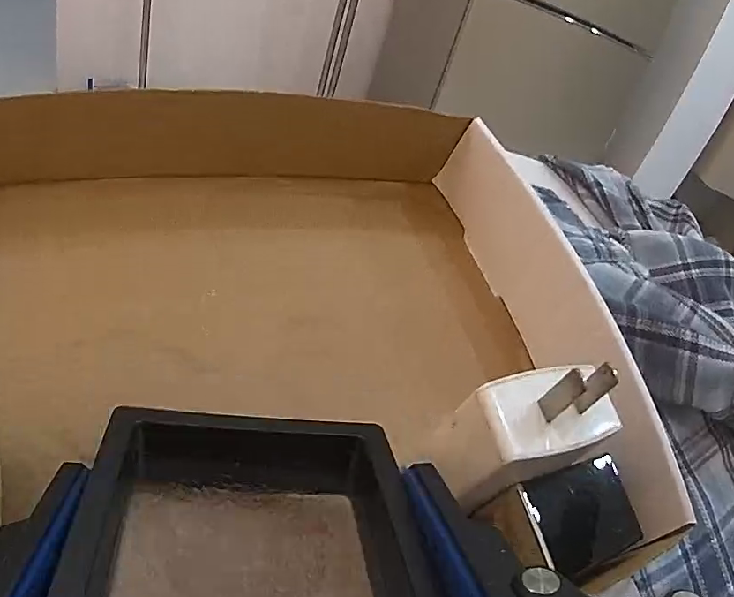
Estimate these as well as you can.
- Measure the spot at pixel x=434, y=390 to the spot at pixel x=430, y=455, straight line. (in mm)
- 38 millimetres
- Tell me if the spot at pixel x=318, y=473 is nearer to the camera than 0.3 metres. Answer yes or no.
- Yes
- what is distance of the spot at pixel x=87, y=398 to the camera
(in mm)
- 133 millimetres
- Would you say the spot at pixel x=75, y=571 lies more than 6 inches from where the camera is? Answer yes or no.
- No
